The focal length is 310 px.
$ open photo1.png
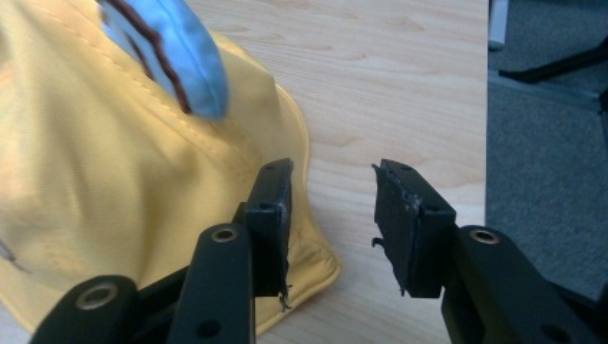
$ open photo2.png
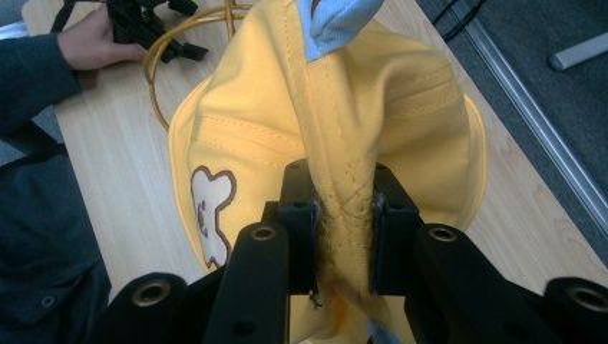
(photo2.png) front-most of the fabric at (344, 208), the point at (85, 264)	the fabric at (344, 208)
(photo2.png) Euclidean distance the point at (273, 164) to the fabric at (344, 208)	4.1 cm
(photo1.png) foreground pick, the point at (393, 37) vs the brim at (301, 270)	the brim at (301, 270)
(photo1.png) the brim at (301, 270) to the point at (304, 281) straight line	0.7 cm
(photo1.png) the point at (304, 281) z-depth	15.6 cm
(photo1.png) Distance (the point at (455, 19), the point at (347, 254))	28.0 cm
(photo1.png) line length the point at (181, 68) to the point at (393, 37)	28.0 cm
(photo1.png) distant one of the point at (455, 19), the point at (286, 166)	the point at (455, 19)
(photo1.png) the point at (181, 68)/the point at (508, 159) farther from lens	the point at (508, 159)
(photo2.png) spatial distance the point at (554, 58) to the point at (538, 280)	116.5 cm
